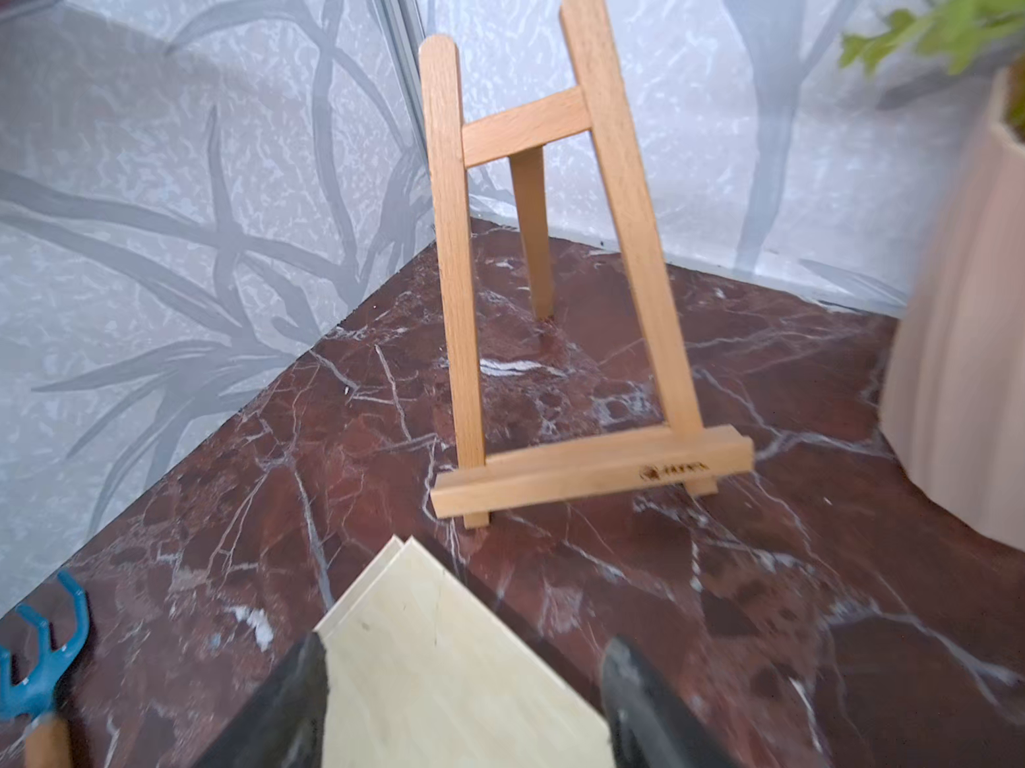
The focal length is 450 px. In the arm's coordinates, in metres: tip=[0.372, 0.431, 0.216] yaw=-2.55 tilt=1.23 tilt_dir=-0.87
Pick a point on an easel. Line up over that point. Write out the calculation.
Easel: at (588, 473)
Spot straight below the gripper: (567, 767)
Error right in the picture ≈ 0.038 m
Error up in the picture ≈ 0.127 m
Picture right, in the arm's axes = (cos(yaw), sin(yaw)) = (cos(-2.55), sin(-2.55)) = (-0.830, -0.558)
Picture up, in the arm's axes = (-sin(yaw), cos(yaw)) = (0.558, -0.830)
Move = error right × picture right + error up × picture up = 0.038 × (-0.830, -0.558) + 0.127 × (0.558, -0.830) = (0.039, -0.127) m
New position = tip + move = (0.372, 0.431) + (0.039, -0.127) = (0.411, 0.304) m
Distance to move = √(0.039² + (-0.127)²) = 0.133 m
Lined up to begin with (within 0.02 m)? 0.133 ≥ 0.02, so no
